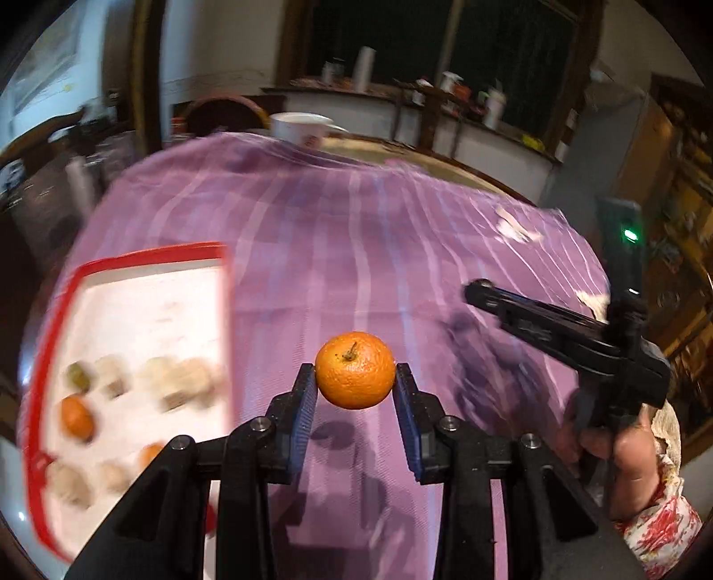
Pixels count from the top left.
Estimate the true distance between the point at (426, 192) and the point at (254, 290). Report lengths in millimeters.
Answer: 364 millimeters
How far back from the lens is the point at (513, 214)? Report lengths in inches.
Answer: 18.2 inches
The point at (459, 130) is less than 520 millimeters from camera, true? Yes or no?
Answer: No
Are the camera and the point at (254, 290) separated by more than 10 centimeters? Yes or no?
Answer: Yes
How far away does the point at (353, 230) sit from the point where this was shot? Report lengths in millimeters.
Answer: 340 millimeters
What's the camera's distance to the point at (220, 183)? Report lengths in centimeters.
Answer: 35.0 centimeters
